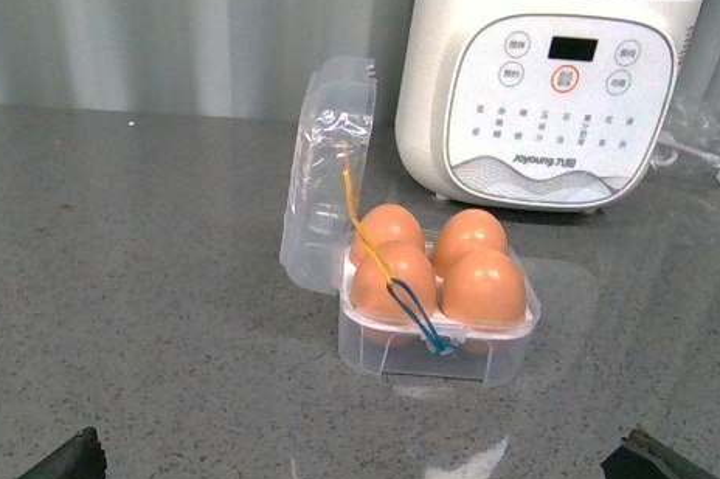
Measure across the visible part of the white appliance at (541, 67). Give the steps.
Physical size ≈ 19.1 cm
Edges: (406, 56), (674, 79)
Apparent size = √((674 - 406)² + (79 - 56)²) = 269 px
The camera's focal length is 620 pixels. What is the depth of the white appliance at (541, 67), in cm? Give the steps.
Depth = focal length × physical size / apparent size = 620 × 19.1 / 269 = 44.0 cm
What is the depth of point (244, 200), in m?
0.510
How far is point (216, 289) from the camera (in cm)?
38.5
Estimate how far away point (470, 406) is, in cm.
30.1
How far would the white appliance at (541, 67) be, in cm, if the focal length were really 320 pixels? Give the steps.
Depth = focal length × physical size / apparent size = 320 × 19.1 / 269 = 22.7 cm
